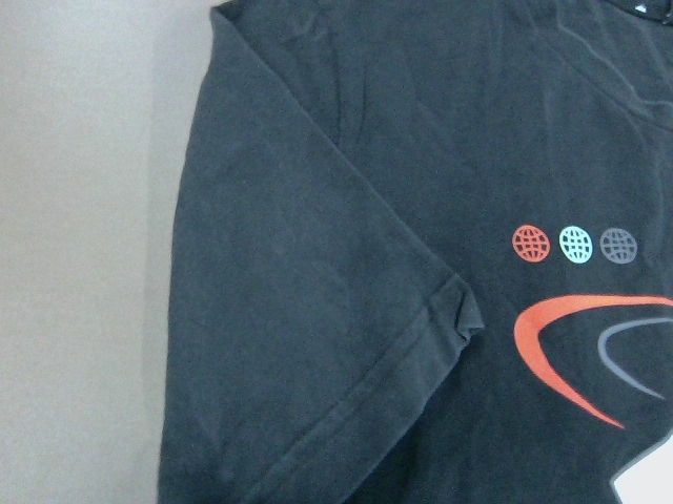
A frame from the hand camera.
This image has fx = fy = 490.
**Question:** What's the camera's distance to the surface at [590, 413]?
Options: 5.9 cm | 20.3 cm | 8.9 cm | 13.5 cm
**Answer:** 20.3 cm

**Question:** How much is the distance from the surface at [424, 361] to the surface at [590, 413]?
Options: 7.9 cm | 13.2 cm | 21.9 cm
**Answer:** 7.9 cm

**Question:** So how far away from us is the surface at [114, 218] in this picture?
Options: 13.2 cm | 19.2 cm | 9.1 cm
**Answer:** 19.2 cm

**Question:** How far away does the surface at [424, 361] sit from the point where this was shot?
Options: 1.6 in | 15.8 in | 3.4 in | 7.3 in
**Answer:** 7.3 in

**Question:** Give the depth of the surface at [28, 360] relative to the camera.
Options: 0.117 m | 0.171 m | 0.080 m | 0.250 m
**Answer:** 0.171 m

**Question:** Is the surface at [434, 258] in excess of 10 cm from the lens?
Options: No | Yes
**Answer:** Yes

